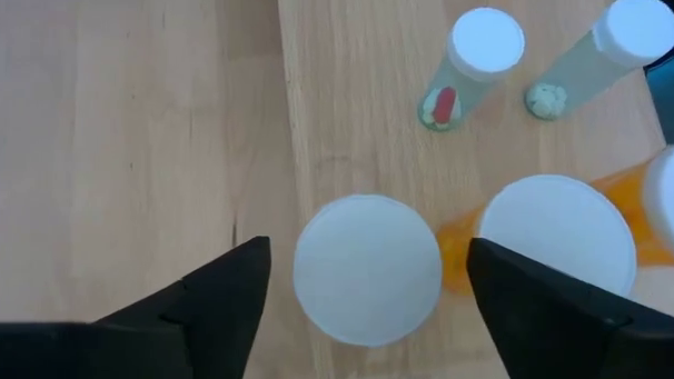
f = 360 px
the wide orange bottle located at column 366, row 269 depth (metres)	0.107
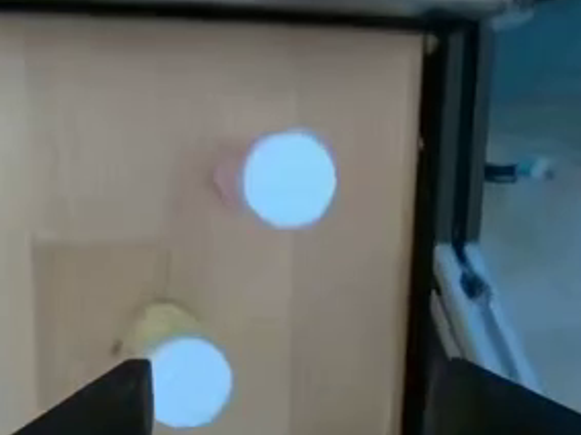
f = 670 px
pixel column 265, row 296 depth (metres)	0.252
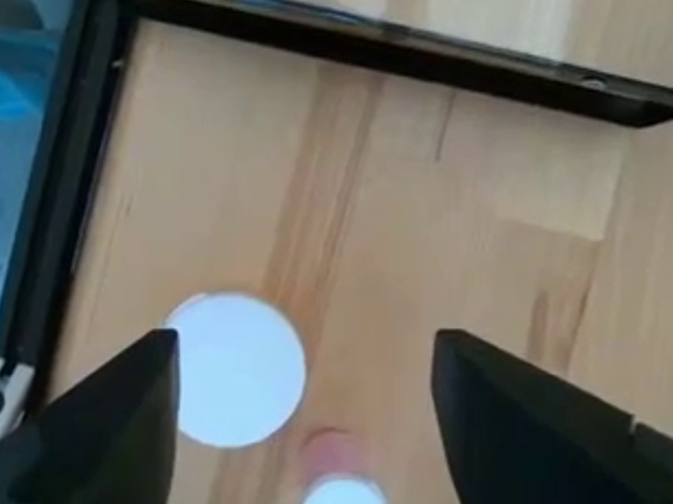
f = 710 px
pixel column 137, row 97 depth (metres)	0.271
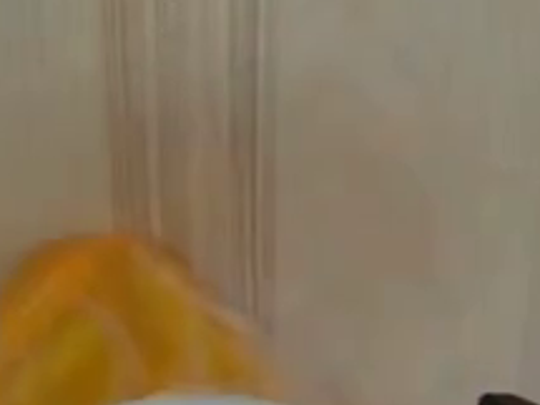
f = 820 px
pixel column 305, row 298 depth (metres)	0.139
